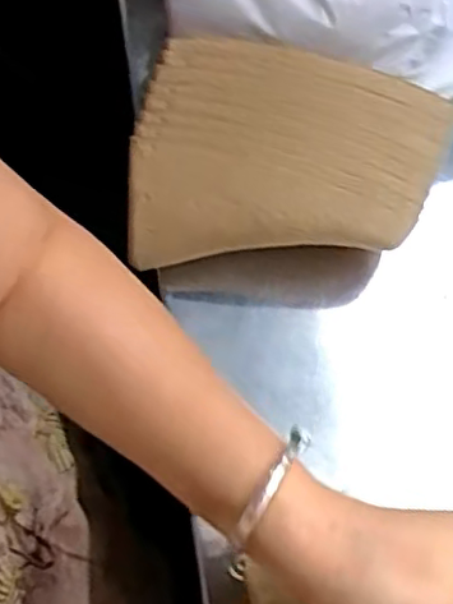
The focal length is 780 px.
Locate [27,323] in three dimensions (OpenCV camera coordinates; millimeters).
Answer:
(-96, 10, 374)

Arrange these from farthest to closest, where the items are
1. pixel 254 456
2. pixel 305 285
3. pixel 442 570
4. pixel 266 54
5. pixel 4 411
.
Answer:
1. pixel 4 411
2. pixel 305 285
3. pixel 266 54
4. pixel 254 456
5. pixel 442 570

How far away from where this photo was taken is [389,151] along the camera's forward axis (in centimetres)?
43.4

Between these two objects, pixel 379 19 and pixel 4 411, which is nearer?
pixel 379 19

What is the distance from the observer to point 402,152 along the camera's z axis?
434mm

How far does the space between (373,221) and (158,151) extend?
128 millimetres

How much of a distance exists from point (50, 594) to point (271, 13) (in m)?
0.411

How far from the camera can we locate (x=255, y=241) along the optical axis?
463mm

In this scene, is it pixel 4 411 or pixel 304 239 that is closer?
pixel 304 239

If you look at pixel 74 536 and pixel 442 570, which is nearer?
pixel 442 570

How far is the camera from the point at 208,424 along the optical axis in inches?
13.45

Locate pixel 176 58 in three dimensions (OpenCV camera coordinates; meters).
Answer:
(-0.028, -0.137, 0.430)

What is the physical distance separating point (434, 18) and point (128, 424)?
0.948ft

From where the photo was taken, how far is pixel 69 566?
1.851ft

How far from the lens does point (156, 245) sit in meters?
0.467

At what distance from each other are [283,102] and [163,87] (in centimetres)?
6.8

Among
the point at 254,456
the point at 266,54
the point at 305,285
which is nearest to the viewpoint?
the point at 254,456

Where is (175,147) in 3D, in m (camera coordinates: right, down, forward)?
(-0.029, -0.088, 0.439)

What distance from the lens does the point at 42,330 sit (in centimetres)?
37.2

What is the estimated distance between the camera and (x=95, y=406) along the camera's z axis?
1.224 feet

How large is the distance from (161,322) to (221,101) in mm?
136

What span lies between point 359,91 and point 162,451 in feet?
0.725

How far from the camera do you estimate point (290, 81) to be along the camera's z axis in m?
0.425
